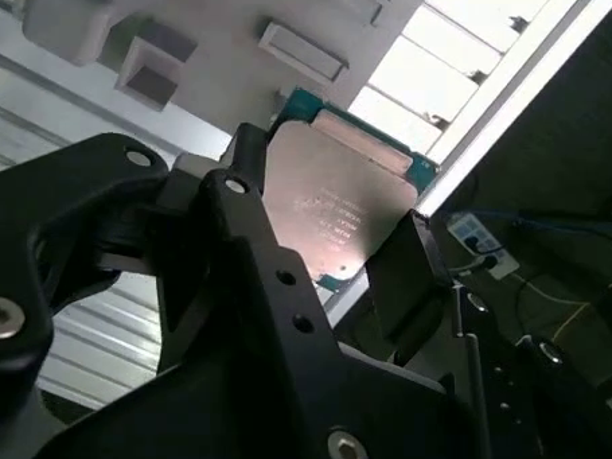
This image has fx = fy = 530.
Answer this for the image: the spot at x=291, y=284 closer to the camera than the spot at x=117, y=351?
Yes
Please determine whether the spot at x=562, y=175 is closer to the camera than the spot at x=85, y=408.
No
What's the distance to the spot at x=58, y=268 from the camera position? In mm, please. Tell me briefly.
Around 87 millimeters.
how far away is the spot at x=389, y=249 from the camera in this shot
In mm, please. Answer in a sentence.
That's 148 millimeters.
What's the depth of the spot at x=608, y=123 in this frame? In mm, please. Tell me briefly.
Maybe 1213 millimeters.
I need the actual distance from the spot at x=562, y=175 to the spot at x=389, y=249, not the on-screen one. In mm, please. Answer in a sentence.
They're about 1296 millimeters apart.
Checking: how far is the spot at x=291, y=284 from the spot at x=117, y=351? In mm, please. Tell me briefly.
Somewhere around 487 millimeters.
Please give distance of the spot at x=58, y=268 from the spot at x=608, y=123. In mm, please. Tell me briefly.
1365 millimeters or so.
